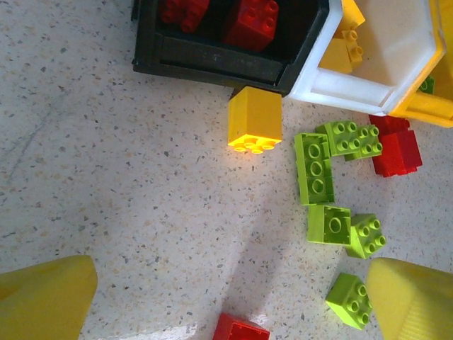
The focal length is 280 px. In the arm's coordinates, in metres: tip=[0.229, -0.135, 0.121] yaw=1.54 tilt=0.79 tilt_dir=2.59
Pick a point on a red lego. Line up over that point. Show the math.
Red lego: pixel (241, 329)
Going straight down, the gripper lands at: (159, 246)
Gap right in the image ≈ 0.056 m
Gap up in the image ≈ -0.056 m
Image right, in the arm's axes = (cos(yaw), sin(yaw)) = (cos(1.54), sin(1.54)) = (0.031, 1.000)
Image up, in the arm's axes = (-sin(yaw), cos(yaw)) = (-1.000, 0.031)
Move = gap right * image right + gap up * image up = 0.056 * (0.031, 1.000) + (-0.056) * (-1.000, 0.031) = (0.058, 0.054) m
New position = tip + move = (0.229, -0.135) + (0.058, 0.054) = (0.287, -0.081) m
Distance to move = sqrt(0.058^2 + 0.054^2) = 0.079 m
Lined up before moving (within 0.02 m)? 0.079 >= 0.02, so no
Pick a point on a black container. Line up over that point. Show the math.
Black container: pixel (213, 59)
Going straight down, the gripper lands at: (159, 246)
Gap right in the image ≈ 0.022 m
Gap up in the image ≈ 0.126 m
Image right, in the arm's axes = (cos(yaw), sin(yaw)) = (cos(1.54), sin(1.54)) = (0.031, 1.000)
Image up, in the arm's axes = (-sin(yaw), cos(yaw)) = (-1.000, 0.031)
Move = gap right * image right + gap up * image up = 0.022 * (0.031, 1.000) + 0.126 * (-1.000, 0.031) = (-0.125, 0.026) m
New position = tip + move = (0.229, -0.135) + (-0.125, 0.026) = (0.104, -0.109) m
Distance to move = sqrt((-0.125)^2 + 0.026^2) = 0.128 m
Lined up before moving (within 0.02 m)? 0.128 >= 0.02, so no
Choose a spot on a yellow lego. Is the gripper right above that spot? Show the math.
Yellow lego: pixel (255, 120)
Going straight down, the gripper lands at: (159, 246)
Gap right in the image ≈ 0.058 m
Gap up in the image ≈ 0.090 m
Image right, in the arm's axes = (cos(yaw), sin(yaw)) = (cos(1.54), sin(1.54)) = (0.031, 1.000)
Image up, in the arm's axes = (-sin(yaw), cos(yaw)) = (-1.000, 0.031)
Move = gap right * image right + gap up * image up = 0.058 * (0.031, 1.000) + 0.090 * (-1.000, 0.031) = (-0.088, 0.061) m
New position = tip + move = (0.229, -0.135) + (-0.088, 0.061) = (0.141, -0.074) m
Distance to move = sqrt((-0.088)^2 + 0.061^2) = 0.107 m
Lined up (within 0.02 m)? 0.107 >= 0.02, so no
